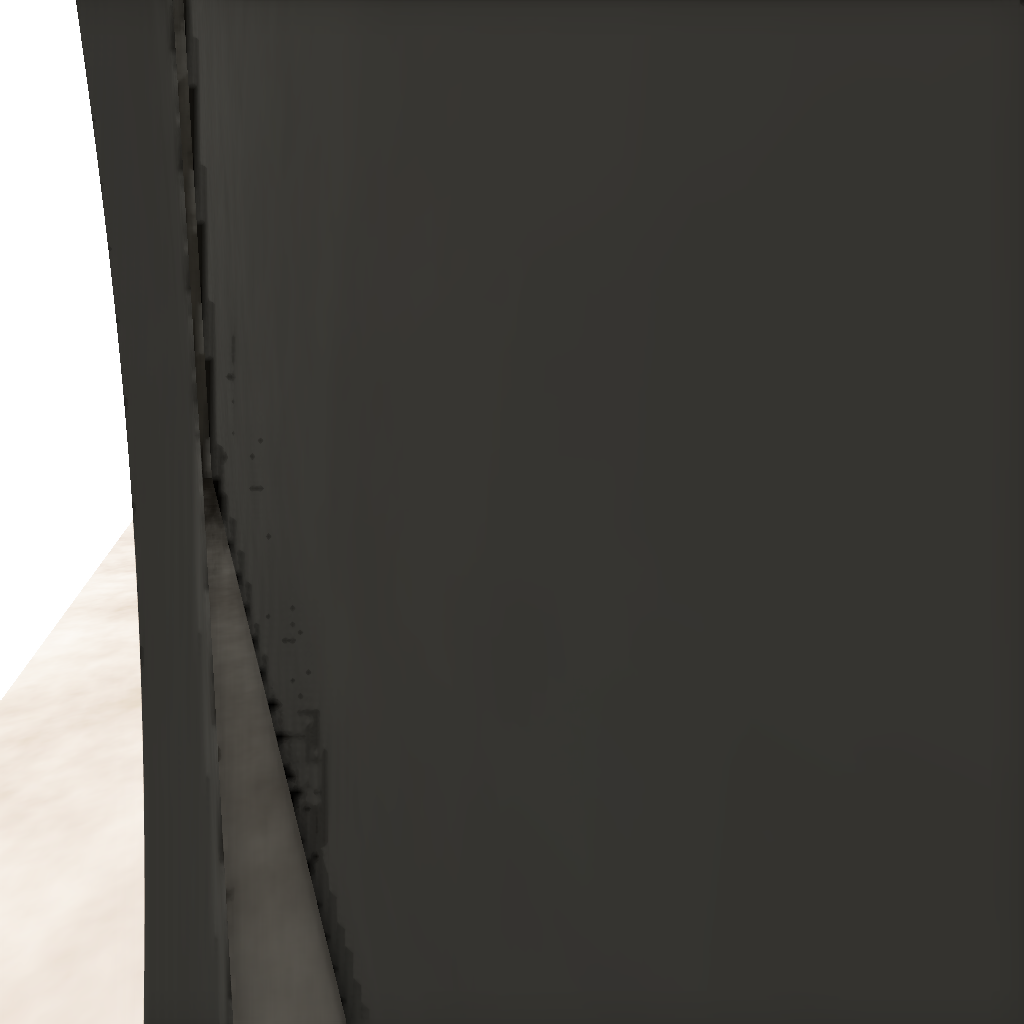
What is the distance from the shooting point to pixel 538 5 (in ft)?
0.30

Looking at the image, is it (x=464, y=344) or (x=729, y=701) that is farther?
(x=464, y=344)

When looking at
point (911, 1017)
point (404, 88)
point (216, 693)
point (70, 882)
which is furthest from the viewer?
point (216, 693)

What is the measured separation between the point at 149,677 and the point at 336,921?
409mm

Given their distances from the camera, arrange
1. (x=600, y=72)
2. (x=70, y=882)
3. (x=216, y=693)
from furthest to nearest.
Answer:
(x=216, y=693)
(x=70, y=882)
(x=600, y=72)

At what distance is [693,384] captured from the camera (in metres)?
0.07

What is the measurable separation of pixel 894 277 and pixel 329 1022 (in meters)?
0.45

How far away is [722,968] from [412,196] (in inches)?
7.38

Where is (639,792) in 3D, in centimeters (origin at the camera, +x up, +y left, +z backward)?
(-4.6, -2.1, -8.1)

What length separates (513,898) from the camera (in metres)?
0.12

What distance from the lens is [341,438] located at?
23.8 cm

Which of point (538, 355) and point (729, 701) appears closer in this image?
point (729, 701)

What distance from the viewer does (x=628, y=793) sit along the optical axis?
0.272 ft

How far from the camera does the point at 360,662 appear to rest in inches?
9.05

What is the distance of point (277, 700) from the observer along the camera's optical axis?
553 millimetres

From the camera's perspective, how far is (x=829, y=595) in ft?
0.18

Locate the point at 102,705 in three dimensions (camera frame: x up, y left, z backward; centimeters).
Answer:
(-25.4, 53.8, -64.4)

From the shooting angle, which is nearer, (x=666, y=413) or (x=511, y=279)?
(x=666, y=413)

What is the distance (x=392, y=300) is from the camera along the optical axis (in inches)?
6.59

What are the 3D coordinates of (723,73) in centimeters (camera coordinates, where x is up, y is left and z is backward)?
(5.5, -2.7, -6.2)

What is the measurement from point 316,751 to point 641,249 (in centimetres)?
38.0

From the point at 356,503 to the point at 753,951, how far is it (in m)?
0.20

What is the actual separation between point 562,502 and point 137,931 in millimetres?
494
